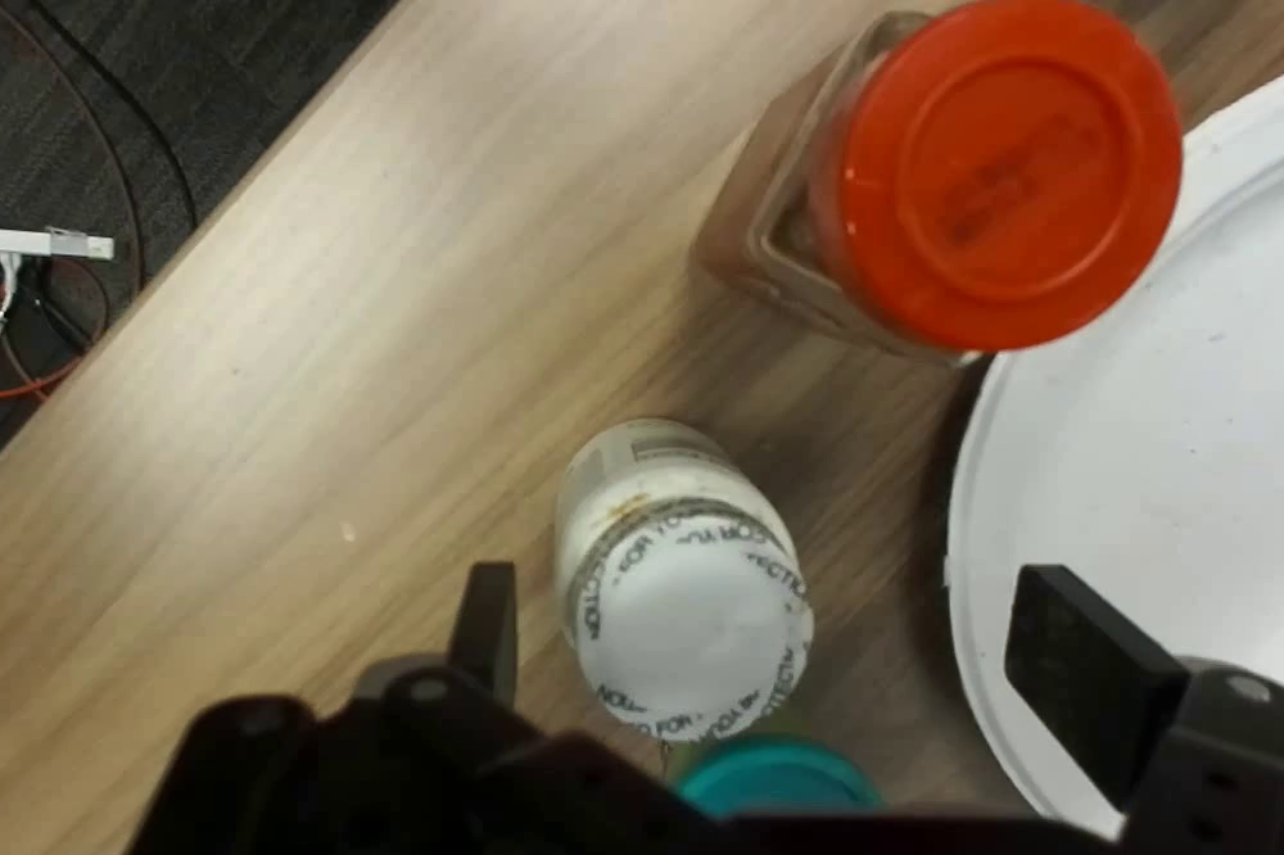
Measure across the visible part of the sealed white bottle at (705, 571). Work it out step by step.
Real size ~ 4.1 cm
Endpoints: (560, 608), (797, 549)
Size in pixels = sqrt((797 - 560)**2 + (608 - 549)**2) = 244 px
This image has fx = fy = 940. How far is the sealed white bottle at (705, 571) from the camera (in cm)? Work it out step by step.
Distance from the camera = focal length * real size / size in pixels = 940 * 4.1 / 244 = 15.8 cm
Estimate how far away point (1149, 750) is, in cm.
12.3
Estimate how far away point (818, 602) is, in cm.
24.3
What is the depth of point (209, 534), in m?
0.236
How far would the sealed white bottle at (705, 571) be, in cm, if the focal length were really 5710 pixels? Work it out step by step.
Distance from the camera = focal length * real size / size in pixels = 5710 * 4.1 / 244 = 95.9 cm
